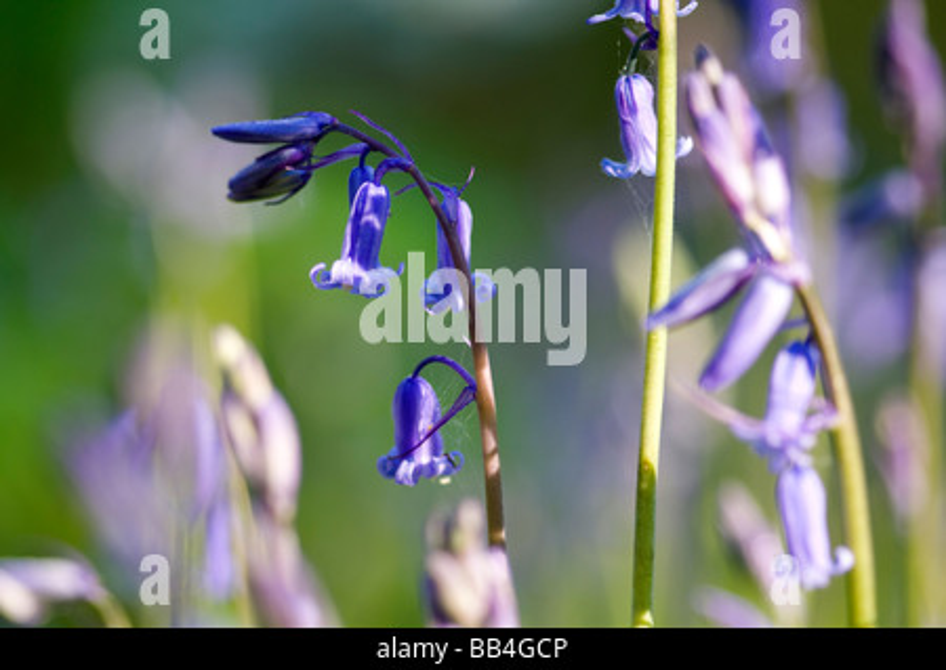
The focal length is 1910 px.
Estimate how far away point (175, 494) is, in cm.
35.7
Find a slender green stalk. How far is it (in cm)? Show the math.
Location: (656, 335)
Endpoints: (640, 624), (673, 11)
Size in pixels = √((673 - 640)² + (624 - 11)²) = 614 px
Actual size ≈ 9.2 cm
Distance from the camera = focal length × actual size / size in pixels = 1910 × 9.2 / 614 = 28.6 cm
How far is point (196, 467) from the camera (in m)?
0.360
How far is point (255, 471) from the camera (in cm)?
31.4
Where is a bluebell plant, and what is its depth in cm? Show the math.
Location: (762, 326)
Endpoints: (703, 49), (858, 624)
Size in pixels = √((858 - 703)² + (624 - 49)²) = 596 px
Actual size ≈ 9.1 cm
Distance from the camera = focal length × actual size / size in pixels = 1910 × 9.1 / 596 = 29.2 cm
